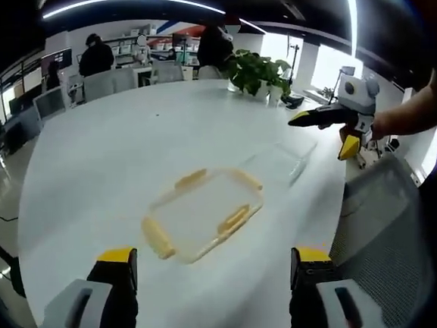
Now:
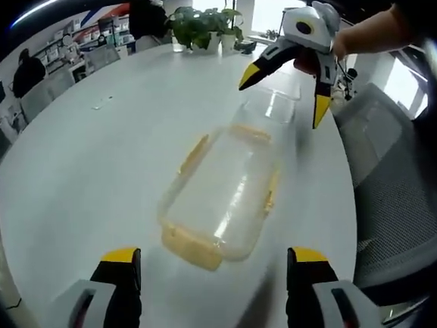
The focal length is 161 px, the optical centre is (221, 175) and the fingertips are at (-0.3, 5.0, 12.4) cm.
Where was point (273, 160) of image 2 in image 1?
[251, 204]
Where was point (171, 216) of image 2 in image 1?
[157, 214]
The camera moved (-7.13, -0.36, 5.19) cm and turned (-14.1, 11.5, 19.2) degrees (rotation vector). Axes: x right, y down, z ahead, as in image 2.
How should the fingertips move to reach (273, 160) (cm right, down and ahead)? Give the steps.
Same point in image 1: (251, 204)
Lens distortion: small
Corrected for the turn = (251, 204) rotated by (14.1, -11.5, -19.2) degrees = (220, 159)
Parallax in x = 220 - 273 = -53 px
Pixels from centre = 220 - 221 = -1 px
Depth = (focal length × move right - pixels from centre × move ahead) / parallax = (161 × (-7.13) - (-1) × 5.19) / (-53) = (-1147.93 - (-5.19)) / (-53) = -1142.74 / (-53) = 21.6 cm
Right of the camera ≈ 7.3 cm
Down from the camera ≈ -2.0 cm
Offset = (right, down, depth) - fingertips = (7.3, -2.0, 21.6) - (-0.3, 5.0, 12.4) = (7.6, -7.0, 9.2) cm
Between the fingers? no
